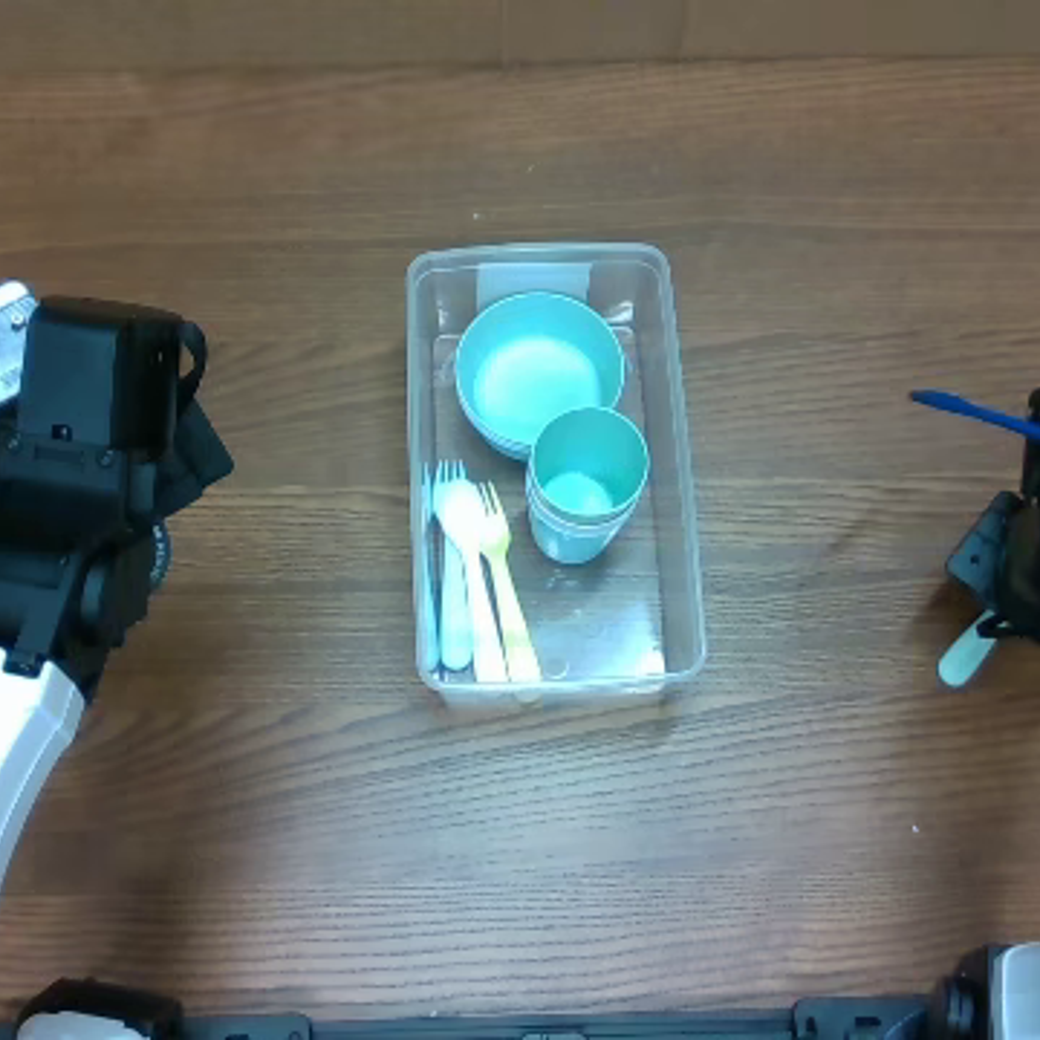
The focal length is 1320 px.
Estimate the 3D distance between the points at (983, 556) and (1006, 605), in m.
0.034
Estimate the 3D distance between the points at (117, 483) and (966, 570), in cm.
56.3
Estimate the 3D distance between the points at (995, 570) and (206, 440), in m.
0.501
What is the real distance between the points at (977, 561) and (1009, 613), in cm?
3.8
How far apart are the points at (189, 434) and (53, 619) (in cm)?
22.9
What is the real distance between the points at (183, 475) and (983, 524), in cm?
51.0
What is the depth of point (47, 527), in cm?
47.5
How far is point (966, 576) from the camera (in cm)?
85.0
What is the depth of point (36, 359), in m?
0.510
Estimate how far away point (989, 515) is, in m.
0.852
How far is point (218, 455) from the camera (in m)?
0.680
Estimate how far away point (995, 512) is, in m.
0.852
